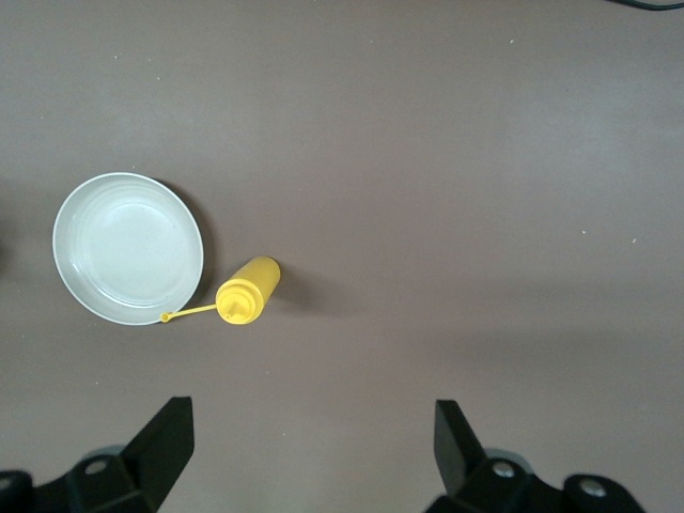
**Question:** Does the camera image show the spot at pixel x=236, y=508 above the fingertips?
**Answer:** No

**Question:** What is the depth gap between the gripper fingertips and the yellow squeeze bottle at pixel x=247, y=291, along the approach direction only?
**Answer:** 0.239 meters

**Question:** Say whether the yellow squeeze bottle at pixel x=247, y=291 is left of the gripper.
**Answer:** Yes

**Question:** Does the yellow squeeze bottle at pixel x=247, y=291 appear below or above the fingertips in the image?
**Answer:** Above

